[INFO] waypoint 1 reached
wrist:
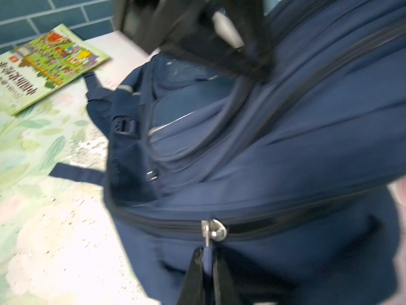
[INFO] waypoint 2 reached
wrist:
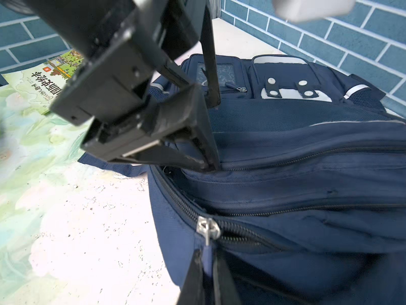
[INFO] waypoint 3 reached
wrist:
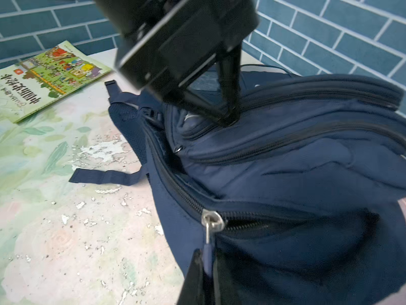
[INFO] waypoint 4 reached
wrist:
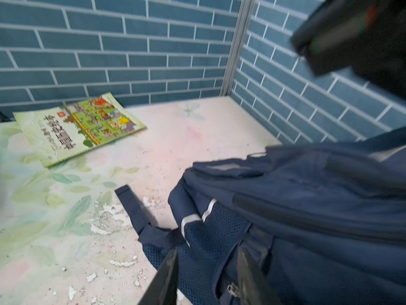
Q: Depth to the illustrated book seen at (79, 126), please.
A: 17.9 inches
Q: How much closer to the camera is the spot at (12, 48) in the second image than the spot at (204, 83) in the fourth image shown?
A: 10.6 inches
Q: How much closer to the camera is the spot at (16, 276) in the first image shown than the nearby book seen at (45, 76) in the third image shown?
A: 8.5 inches
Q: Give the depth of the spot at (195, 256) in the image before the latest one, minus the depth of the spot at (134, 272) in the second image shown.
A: -5.0 inches
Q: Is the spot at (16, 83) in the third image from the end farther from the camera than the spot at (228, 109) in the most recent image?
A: nope
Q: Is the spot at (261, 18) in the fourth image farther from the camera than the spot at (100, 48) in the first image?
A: yep
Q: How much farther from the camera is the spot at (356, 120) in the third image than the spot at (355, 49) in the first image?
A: 1.4 inches
